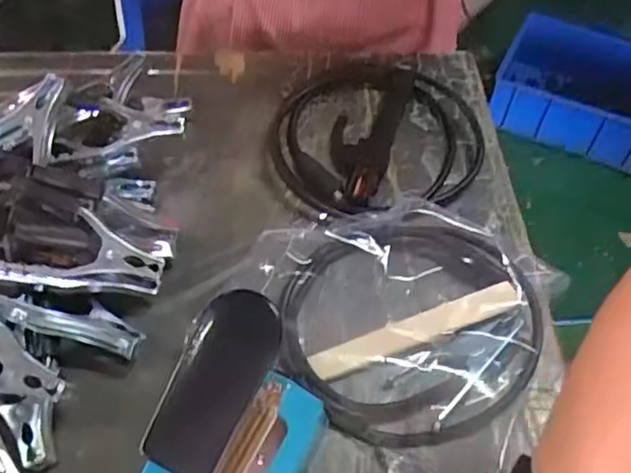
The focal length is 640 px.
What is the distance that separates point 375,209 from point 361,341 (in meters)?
0.146

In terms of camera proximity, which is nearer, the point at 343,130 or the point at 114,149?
the point at 114,149

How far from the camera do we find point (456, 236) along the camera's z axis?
63.6 centimetres

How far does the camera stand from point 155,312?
581 millimetres

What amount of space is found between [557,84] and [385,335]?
1.726 meters

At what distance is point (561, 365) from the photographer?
1.921 feet

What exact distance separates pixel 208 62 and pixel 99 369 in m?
0.414

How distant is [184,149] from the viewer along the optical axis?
69.1 centimetres

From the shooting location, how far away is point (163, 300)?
0.583 meters

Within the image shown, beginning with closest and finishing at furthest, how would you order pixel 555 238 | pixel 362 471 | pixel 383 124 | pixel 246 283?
pixel 362 471 → pixel 246 283 → pixel 383 124 → pixel 555 238

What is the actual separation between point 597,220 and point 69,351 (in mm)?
1556

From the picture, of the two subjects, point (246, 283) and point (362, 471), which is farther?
point (246, 283)

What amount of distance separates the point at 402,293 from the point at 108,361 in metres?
0.269

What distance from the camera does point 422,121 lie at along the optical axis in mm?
759

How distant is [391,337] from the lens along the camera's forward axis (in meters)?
0.561

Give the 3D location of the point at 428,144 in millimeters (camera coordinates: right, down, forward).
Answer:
(130, -106, 734)

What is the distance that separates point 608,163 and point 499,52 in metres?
0.805

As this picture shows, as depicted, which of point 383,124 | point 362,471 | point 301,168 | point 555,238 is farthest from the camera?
point 555,238

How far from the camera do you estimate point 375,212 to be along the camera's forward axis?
0.625 metres

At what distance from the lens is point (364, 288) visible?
592 mm

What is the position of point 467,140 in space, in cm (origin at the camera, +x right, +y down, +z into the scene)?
(17.8, -11.2, 74.6)

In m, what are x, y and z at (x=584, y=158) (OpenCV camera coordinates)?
(0.813, -0.237, 1.929)
